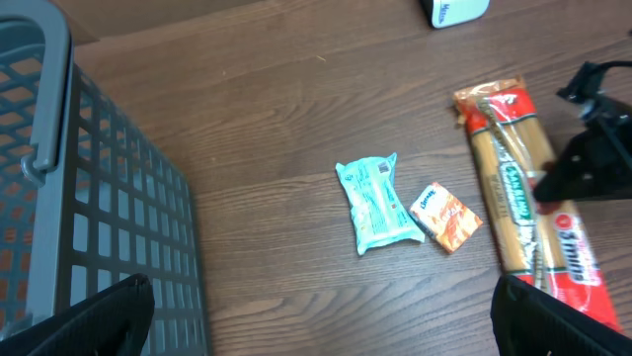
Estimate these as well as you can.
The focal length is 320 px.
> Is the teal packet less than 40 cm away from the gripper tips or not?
yep
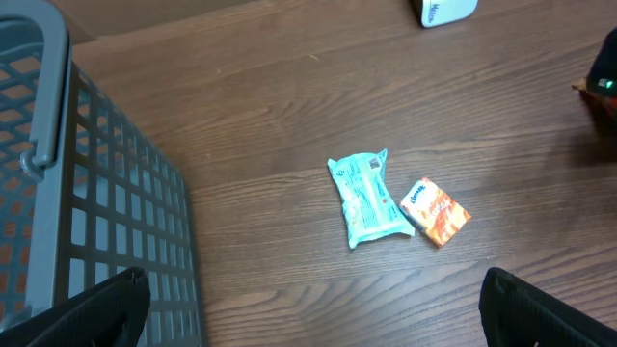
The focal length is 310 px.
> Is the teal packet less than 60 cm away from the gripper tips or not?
yep
